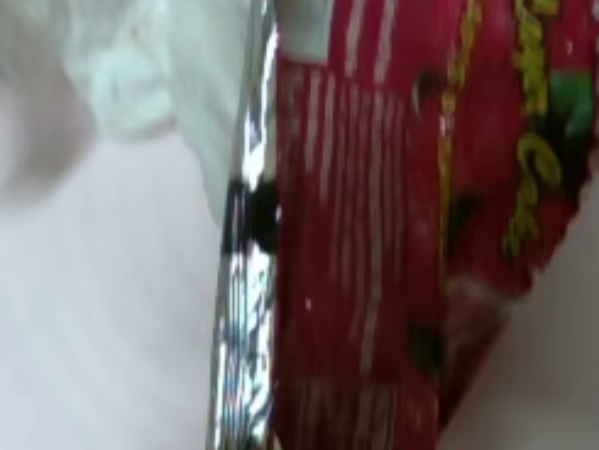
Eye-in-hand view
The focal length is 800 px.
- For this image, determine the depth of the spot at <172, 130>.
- About 0.133 m
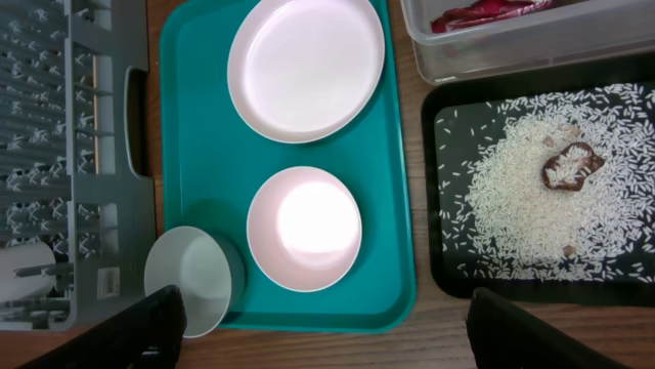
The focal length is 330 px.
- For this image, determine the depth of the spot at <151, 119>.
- About 0.461 m
